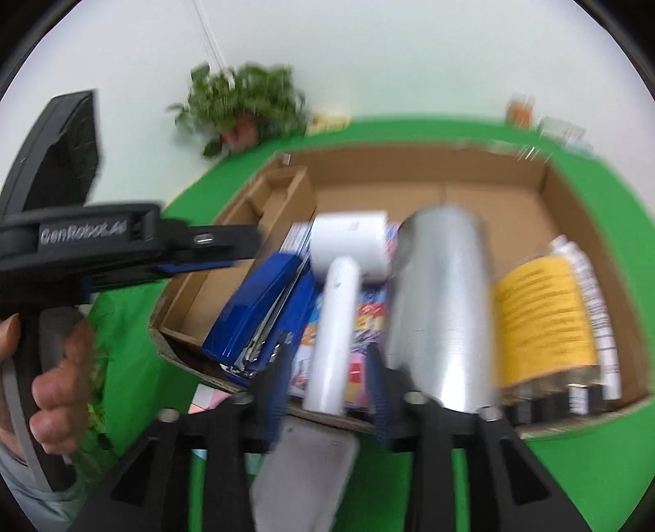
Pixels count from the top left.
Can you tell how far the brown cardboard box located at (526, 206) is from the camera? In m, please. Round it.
0.26 metres
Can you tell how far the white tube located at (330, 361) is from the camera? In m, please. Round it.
0.15 metres
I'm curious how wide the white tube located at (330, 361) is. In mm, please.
23 millimetres
